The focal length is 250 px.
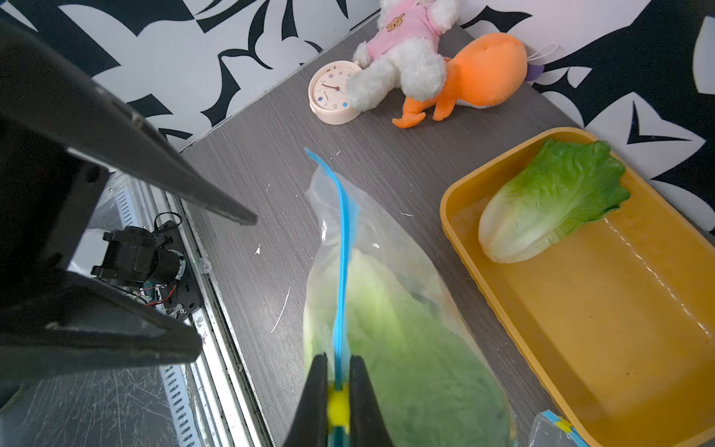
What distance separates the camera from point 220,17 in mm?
509

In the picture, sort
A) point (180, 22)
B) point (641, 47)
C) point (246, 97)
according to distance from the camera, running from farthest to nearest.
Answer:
1. point (246, 97)
2. point (180, 22)
3. point (641, 47)

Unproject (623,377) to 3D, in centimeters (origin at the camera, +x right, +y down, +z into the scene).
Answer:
(36.2, 18.2, 32.4)

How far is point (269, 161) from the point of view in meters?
0.545

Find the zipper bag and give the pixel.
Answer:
[387,247]

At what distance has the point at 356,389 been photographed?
74mm

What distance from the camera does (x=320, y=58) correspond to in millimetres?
596

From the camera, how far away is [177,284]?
489 millimetres

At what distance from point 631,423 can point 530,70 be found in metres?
0.475

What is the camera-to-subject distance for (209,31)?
20.34 inches

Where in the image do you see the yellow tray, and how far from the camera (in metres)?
(619,348), 0.333 metres

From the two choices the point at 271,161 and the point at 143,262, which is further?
the point at 271,161

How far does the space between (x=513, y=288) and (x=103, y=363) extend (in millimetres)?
451

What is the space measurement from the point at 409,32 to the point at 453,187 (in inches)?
11.06

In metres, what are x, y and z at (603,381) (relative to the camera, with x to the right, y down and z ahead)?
(0.341, 0.190, 0.328)

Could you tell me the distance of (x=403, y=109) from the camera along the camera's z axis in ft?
1.579

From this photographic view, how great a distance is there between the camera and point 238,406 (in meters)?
0.416

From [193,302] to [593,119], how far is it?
76.8 cm
